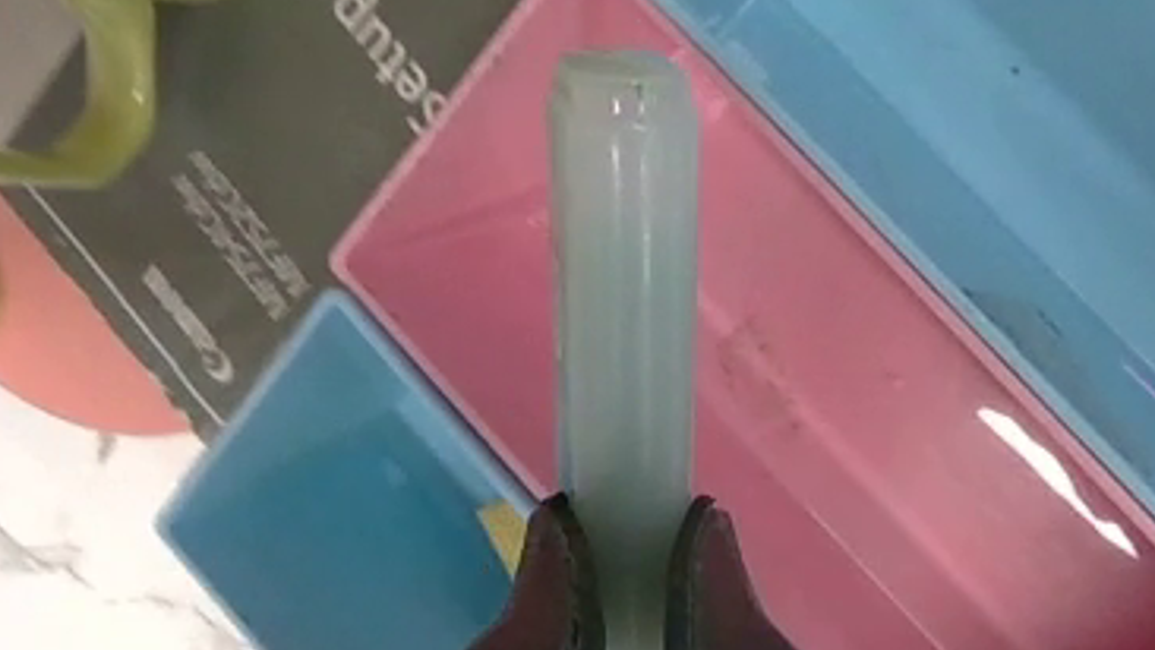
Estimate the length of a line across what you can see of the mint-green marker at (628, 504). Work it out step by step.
Real size ≈ 1.2 cm
Edge pixels: (572, 504), (686, 504)
Size in pixels = 686 - 572 = 114 px
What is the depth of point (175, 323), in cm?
27.4
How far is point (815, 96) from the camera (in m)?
0.23
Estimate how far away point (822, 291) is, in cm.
25.4
